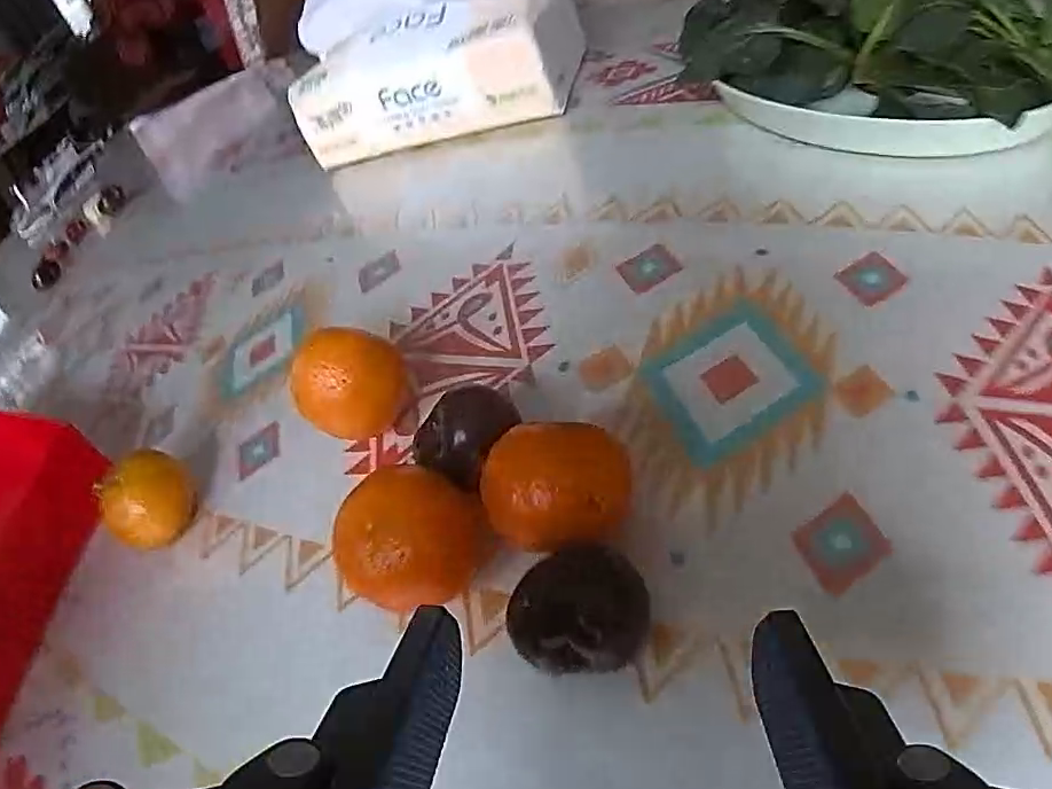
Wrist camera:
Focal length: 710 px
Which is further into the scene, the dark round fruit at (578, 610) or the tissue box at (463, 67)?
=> The tissue box.
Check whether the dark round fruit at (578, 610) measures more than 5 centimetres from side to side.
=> Nope.
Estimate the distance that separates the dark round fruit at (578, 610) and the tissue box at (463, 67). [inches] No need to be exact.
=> 10 inches.
